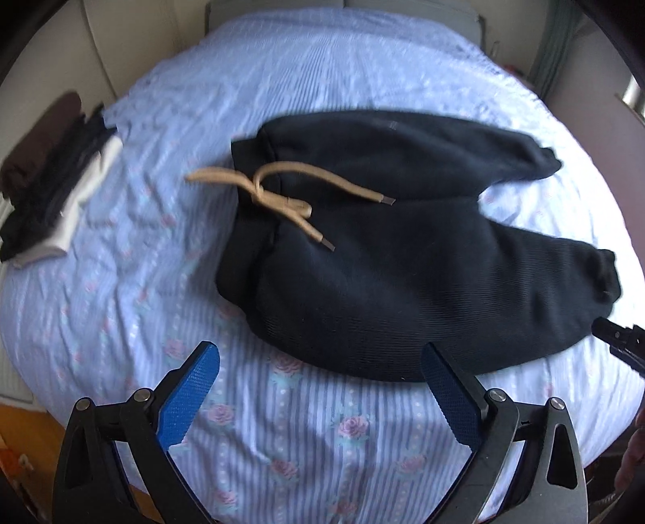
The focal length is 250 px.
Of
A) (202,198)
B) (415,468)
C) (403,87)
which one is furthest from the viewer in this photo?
(403,87)

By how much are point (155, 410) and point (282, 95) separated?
0.431 m

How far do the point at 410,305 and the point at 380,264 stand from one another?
0.040m

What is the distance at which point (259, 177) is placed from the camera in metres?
0.186

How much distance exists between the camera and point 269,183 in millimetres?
191

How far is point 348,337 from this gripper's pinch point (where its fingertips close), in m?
0.038

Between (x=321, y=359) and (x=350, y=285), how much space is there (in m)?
0.056

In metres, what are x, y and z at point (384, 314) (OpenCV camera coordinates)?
(0.046, 0.028, 0.171)

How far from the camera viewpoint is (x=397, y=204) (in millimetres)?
204

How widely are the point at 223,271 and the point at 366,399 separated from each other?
143 millimetres

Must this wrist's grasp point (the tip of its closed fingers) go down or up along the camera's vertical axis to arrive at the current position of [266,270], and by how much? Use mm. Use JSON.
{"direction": "up", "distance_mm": 38}

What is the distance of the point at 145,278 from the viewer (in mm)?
210

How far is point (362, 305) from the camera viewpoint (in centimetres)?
17.0

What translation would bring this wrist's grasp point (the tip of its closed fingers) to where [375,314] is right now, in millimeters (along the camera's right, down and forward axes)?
(40, -7, 39)

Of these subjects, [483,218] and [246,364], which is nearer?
[246,364]

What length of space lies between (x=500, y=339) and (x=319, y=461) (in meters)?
0.180

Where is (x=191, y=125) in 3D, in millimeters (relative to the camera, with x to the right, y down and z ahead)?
(-202, -235, 303)

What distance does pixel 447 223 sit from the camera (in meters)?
0.197

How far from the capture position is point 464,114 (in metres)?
0.320

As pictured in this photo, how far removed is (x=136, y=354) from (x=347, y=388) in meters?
0.196

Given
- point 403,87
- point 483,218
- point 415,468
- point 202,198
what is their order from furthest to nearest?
point 403,87 → point 202,198 → point 483,218 → point 415,468

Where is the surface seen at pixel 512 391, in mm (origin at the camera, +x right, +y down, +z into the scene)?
(179, 108, 160)

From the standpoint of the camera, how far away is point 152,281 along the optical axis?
0.684 ft

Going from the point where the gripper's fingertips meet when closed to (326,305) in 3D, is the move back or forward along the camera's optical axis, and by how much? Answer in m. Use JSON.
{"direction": "forward", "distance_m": 0.033}

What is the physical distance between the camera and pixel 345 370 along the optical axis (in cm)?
16.6

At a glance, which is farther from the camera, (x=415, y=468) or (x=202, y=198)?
(x=202, y=198)

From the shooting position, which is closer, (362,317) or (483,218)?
(362,317)
